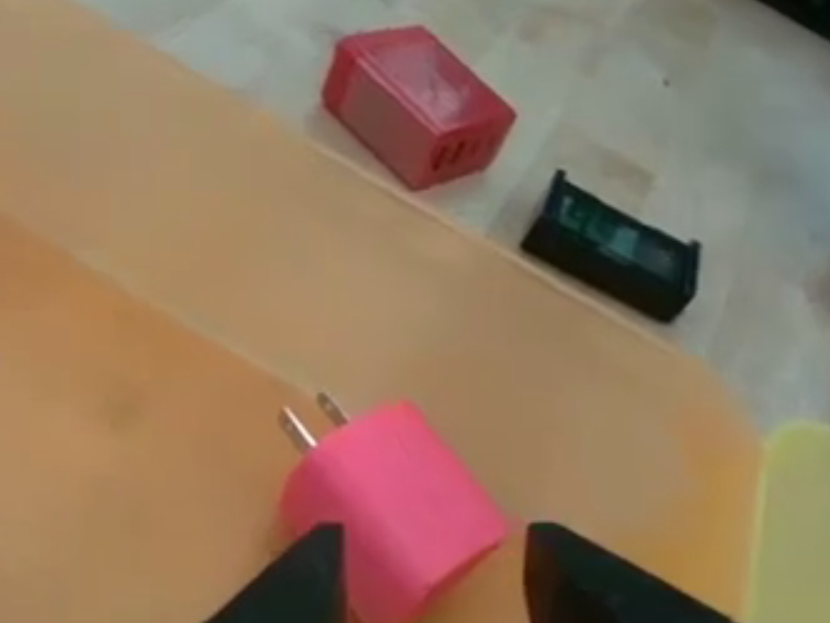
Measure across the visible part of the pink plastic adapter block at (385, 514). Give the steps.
True size ≈ 4.1 cm
Edge pixels: (318, 436), (447, 586)
Apparent size = √((447 - 318)² + (586 - 436)²) = 198 px
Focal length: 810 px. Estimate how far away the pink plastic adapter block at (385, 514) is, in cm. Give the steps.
Depth = focal length · true size / apparent size = 810 · 4.1 / 198 = 16.8 cm
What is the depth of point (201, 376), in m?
0.216
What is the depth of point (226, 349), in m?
0.224
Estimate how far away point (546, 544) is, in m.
0.098
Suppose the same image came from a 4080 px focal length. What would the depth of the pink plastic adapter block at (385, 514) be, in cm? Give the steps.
Depth = focal length · true size / apparent size = 4080 · 4.1 / 198 = 84.5 cm
